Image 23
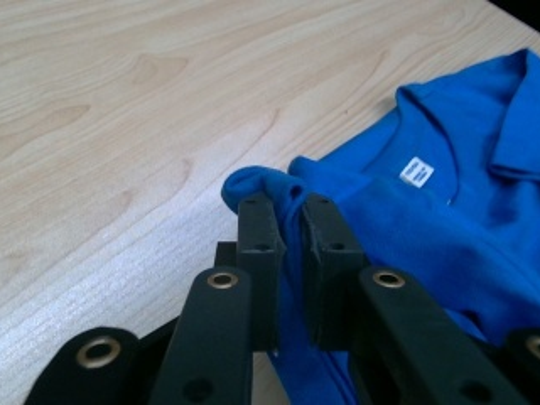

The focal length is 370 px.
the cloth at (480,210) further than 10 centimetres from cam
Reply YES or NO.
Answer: YES
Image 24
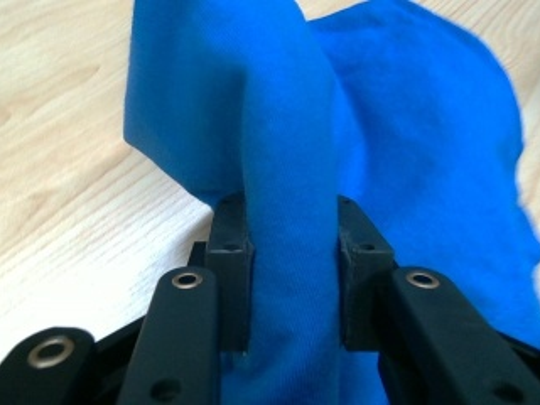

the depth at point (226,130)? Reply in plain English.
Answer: 9.3 centimetres from the camera.
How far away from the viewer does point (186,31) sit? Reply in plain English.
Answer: Around 8.3 centimetres.
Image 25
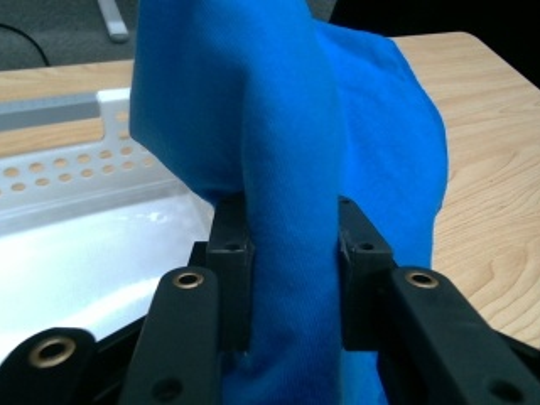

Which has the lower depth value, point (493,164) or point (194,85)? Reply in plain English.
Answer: Looks like point (194,85).
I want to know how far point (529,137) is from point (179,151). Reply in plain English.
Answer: Around 51.2 centimetres.
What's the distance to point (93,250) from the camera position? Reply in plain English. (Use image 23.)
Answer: Its depth is about 14.6 centimetres.
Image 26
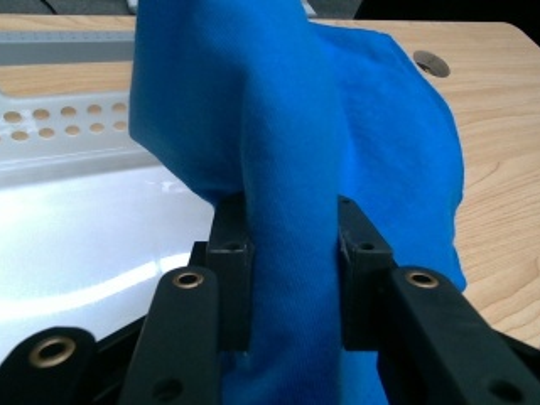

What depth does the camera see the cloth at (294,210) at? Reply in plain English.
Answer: Maybe 8.2 centimetres.
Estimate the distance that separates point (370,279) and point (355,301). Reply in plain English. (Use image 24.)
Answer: Just about 0.6 centimetres.
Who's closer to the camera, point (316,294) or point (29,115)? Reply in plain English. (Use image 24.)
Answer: Point (316,294) is nearer the lens.
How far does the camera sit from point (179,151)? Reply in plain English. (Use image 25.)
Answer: 11.5 centimetres.
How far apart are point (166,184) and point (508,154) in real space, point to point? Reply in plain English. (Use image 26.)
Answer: Roughly 35.5 centimetres in a straight line.
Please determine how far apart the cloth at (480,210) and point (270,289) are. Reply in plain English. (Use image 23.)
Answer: 16.5 centimetres
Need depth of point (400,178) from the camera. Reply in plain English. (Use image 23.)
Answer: Approximately 19.1 centimetres.
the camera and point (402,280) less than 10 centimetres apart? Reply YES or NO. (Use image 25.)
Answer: YES
